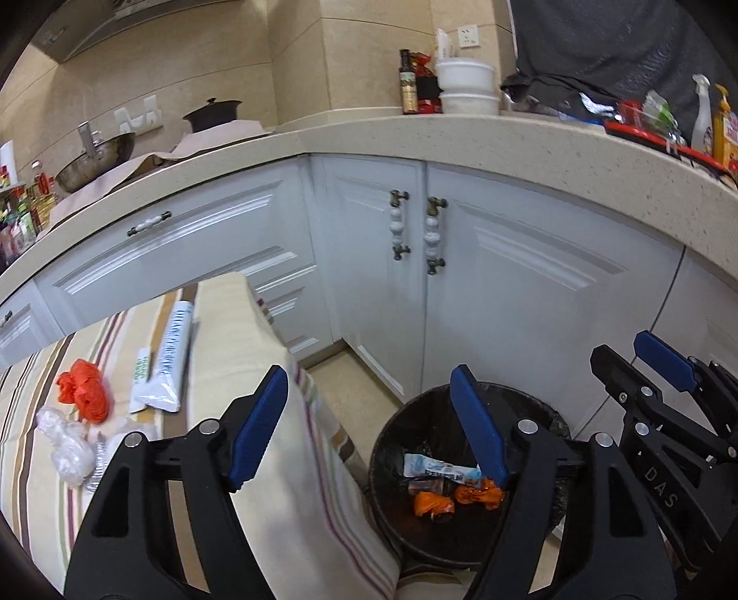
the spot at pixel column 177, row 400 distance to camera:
7.4 in
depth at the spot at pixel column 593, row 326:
9.5 in
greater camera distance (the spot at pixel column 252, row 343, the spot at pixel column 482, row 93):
The spot at pixel column 482, row 93
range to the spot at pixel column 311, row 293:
33.1 in
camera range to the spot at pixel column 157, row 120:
26.9 in
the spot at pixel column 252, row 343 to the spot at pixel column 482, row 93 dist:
31.5 in
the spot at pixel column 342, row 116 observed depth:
26.9 in
